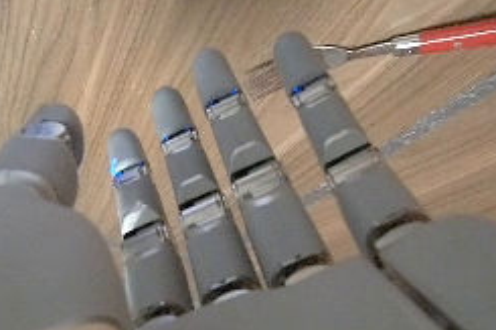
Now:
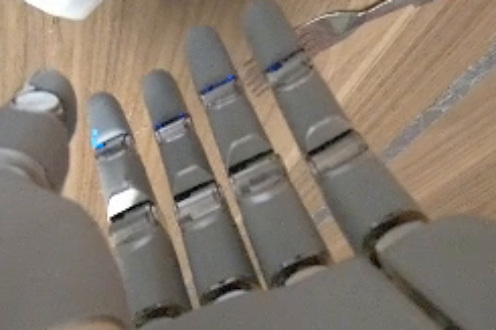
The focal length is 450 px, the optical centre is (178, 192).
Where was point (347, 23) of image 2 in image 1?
[338, 57]
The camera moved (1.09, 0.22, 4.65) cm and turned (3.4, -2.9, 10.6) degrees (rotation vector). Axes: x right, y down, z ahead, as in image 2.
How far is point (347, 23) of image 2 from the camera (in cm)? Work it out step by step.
Same point in image 1: (338, 57)
Lens distortion: small, but non-square pixels can throw off triangulation
Depth by eye ≈ 24.8 cm
